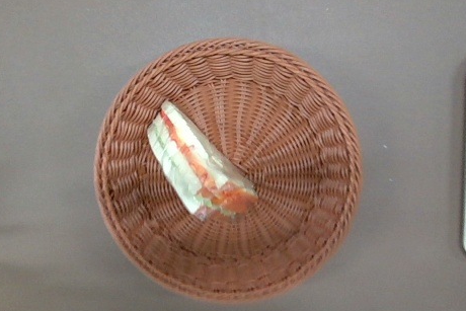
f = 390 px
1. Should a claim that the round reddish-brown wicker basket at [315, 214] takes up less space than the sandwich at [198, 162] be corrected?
yes
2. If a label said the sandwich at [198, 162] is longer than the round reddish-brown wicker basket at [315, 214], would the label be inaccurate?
yes
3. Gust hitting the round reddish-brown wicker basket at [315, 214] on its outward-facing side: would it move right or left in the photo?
left
